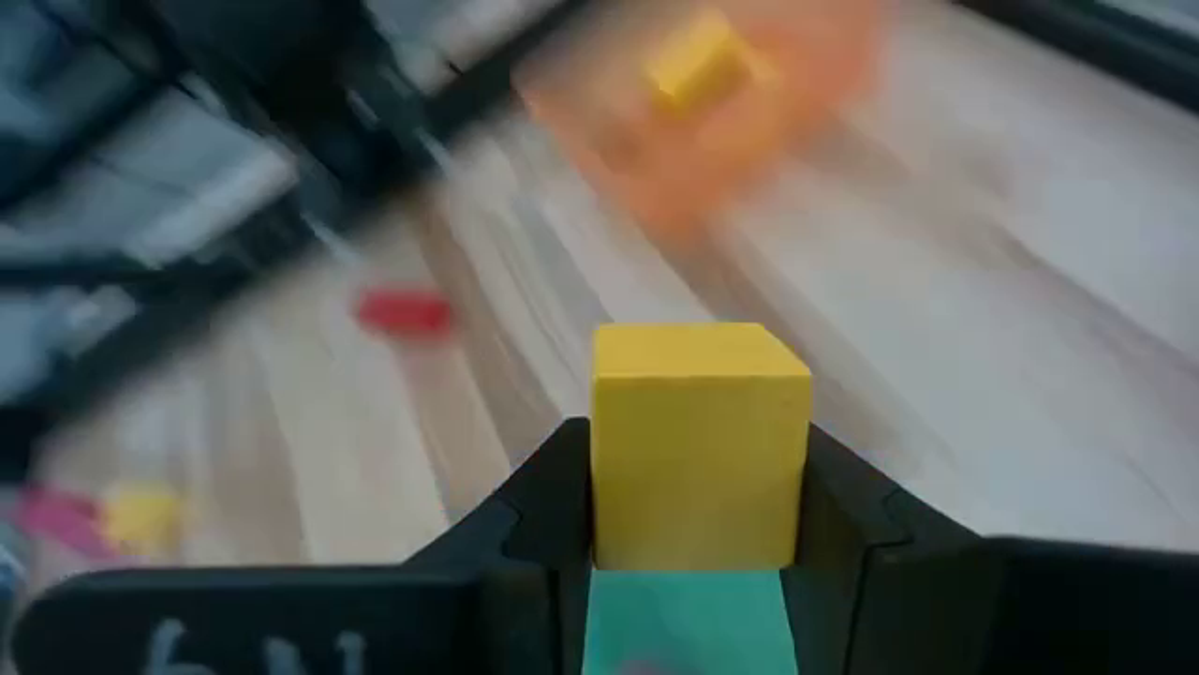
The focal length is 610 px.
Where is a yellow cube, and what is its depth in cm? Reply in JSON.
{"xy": [701, 385], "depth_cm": 8.0}
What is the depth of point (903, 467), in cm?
24.6
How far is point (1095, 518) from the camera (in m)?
0.215
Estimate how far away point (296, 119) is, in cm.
41.1
